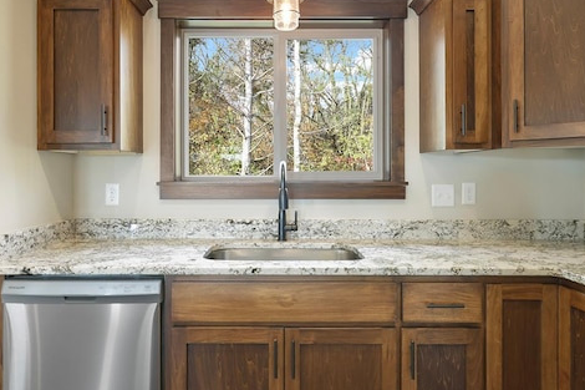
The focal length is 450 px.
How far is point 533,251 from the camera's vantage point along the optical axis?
6.87 ft

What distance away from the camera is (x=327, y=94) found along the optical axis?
8.20ft

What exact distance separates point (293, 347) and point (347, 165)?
1136 mm

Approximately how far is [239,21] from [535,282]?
1.89 meters

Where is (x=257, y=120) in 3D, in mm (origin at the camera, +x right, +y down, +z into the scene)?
(-202, -420, 2493)

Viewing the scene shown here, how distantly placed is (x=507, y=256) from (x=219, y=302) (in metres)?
1.22

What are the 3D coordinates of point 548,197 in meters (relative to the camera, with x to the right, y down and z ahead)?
(1.37, 0.01, 2.46)

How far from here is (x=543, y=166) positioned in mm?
2456

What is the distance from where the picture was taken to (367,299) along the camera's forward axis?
1.76 metres

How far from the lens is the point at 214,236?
239 centimetres

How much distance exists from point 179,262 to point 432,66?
1.51 m

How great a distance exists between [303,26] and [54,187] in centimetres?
155

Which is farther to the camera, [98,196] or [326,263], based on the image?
[98,196]

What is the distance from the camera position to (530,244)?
2.29 m

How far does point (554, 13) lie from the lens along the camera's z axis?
5.98 feet

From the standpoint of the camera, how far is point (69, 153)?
2.32m

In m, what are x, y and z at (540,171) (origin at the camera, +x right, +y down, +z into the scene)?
(1.33, -0.13, 2.46)

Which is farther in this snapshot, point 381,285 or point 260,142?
point 260,142

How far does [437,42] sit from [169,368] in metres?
1.85

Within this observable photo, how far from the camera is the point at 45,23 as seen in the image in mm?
1945

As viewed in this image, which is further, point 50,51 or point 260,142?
point 260,142
